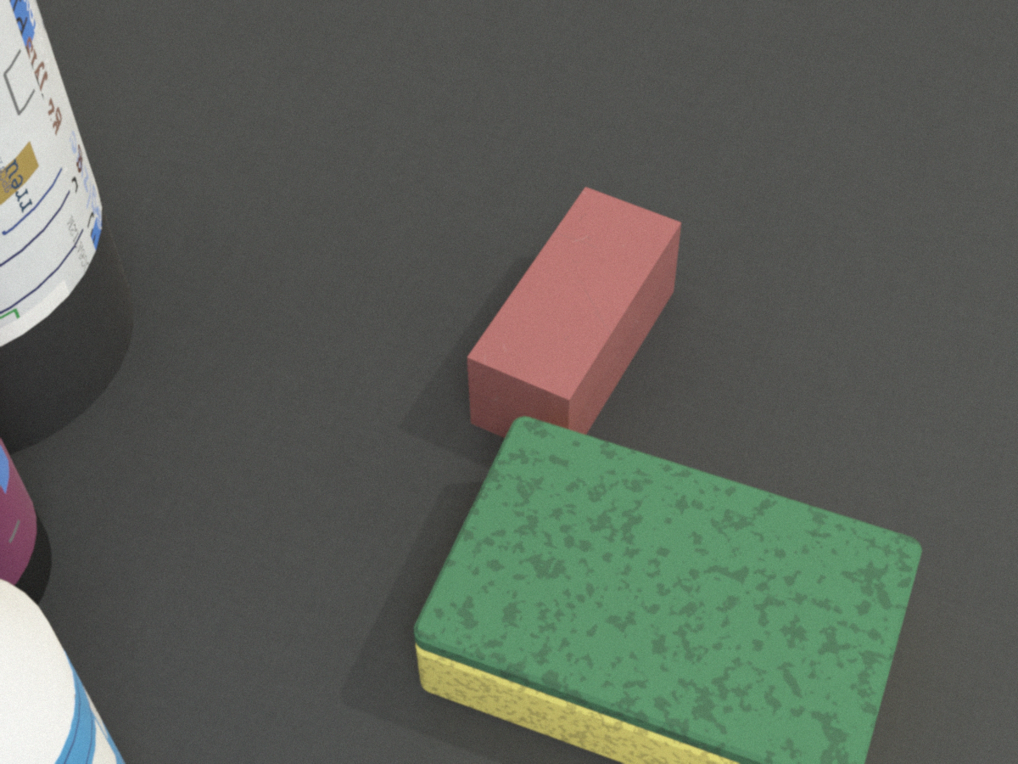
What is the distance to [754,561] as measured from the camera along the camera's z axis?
34.4cm

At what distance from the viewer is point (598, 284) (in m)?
0.394

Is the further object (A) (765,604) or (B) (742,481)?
(B) (742,481)

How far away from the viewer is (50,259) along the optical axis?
1.203 ft

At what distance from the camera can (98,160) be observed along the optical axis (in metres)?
0.464

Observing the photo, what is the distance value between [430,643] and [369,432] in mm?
83

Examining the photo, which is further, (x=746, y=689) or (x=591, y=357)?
(x=591, y=357)

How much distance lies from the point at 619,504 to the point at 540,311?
6.0 cm

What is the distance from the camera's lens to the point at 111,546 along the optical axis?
38.2 centimetres

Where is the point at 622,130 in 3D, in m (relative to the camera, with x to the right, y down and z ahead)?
(0.035, -0.077, 0.468)

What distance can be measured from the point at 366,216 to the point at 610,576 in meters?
0.155

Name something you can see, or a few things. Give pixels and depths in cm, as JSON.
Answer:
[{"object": "block", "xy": [575, 317], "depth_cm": 38.7}]

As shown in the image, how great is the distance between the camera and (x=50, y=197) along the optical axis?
1.176 ft

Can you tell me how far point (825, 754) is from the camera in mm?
317

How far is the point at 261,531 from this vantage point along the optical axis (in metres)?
0.384

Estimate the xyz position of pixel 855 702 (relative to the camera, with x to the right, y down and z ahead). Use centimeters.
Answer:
(7.4, 6.8, 32.3)

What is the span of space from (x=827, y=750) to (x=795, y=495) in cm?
8.6

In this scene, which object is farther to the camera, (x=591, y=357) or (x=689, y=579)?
(x=591, y=357)
